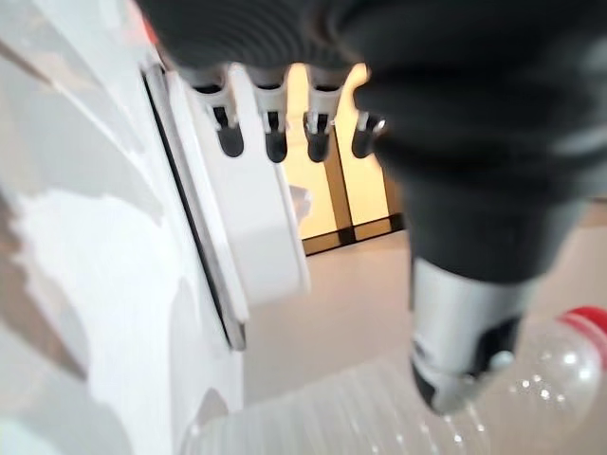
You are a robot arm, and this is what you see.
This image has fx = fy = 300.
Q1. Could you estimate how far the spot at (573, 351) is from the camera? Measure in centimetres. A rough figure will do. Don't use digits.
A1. Thirteen centimetres

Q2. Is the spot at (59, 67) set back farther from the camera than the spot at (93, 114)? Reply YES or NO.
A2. NO

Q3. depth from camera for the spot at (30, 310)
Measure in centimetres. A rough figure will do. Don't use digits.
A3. Seven centimetres

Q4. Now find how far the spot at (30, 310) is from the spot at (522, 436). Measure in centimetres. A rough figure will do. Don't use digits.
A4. Seventeen centimetres

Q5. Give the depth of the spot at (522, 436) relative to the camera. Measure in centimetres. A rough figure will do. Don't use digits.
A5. Twelve centimetres

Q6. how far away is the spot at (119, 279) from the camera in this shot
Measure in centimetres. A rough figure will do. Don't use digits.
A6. Eleven centimetres

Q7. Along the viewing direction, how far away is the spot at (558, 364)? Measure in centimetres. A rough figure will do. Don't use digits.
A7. Thirteen centimetres

